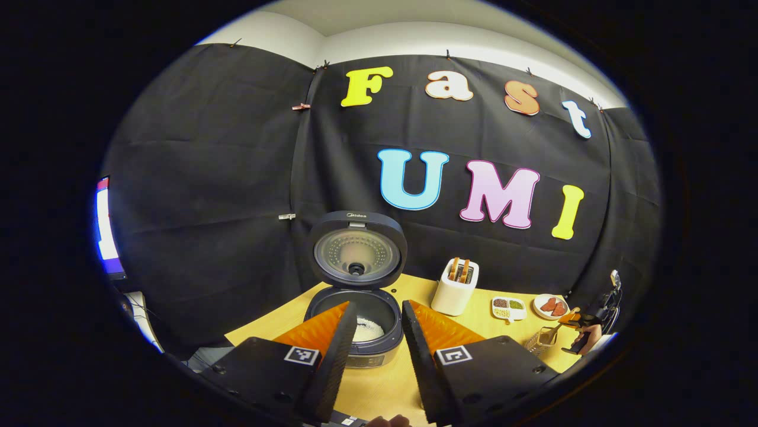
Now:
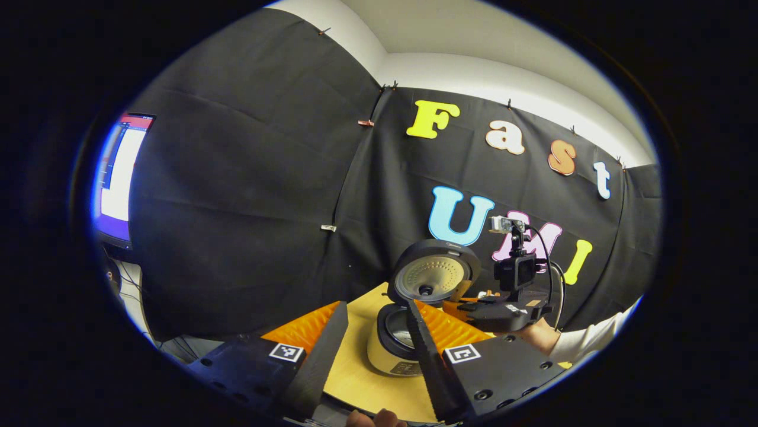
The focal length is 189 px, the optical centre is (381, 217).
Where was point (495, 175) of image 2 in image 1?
[444, 127]
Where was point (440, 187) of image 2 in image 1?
[385, 150]
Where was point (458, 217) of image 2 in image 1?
[410, 178]
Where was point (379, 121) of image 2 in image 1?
[315, 102]
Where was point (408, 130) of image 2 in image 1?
[343, 102]
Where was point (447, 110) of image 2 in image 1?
[379, 73]
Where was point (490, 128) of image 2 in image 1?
[429, 80]
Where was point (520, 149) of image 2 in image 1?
[468, 95]
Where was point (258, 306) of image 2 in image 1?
[243, 305]
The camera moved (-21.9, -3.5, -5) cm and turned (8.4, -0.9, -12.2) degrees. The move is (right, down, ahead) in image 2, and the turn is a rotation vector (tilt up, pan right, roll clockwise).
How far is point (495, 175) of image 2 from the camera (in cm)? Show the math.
Same point in image 1: (444, 127)
Lens distortion: too large to triangulate
Depth by eye ≈ 84.7 cm
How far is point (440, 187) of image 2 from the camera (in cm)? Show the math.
Same point in image 1: (385, 150)
Lens distortion: too large to triangulate
Depth by eye ≈ 95.9 cm
